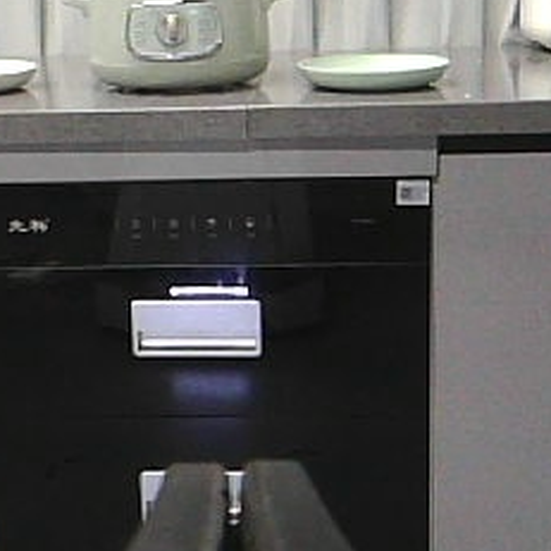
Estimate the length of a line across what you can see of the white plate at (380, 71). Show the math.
Actual span ≈ 17.7 cm
Edge pixels: (301, 71), (442, 71)
Span in the image = 442 − 301 = 141 px
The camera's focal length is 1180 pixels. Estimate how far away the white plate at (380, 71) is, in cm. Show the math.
Depth = focal length × actual span / span in the image = 1180 × 17.7 / 141 = 148.1 cm
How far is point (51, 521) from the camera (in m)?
1.586
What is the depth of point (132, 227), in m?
1.466
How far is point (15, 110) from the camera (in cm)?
143.8
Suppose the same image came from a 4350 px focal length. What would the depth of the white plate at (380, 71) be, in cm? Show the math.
Depth = focal length × actual span / span in the image = 4350 × 17.7 / 141 = 546.1 cm
